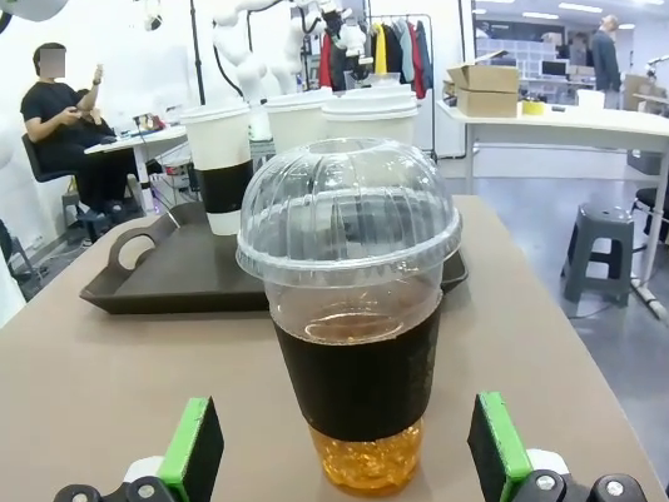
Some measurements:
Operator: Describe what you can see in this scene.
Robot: A clear plastic cup with a domed lid and a black sleeve stands on a table between two green and black gripper fingers. Behind it are a dark tray and several white cups. In the background there is a workspace with a seated person, clothes on a rail, cardboard boxes on a table and a grey stool.
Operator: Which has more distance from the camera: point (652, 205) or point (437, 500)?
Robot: point (652, 205)
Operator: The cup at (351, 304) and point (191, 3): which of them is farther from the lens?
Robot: point (191, 3)
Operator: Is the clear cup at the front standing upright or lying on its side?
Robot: It is standing upright.
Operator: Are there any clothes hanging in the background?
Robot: Yes, on a rail.
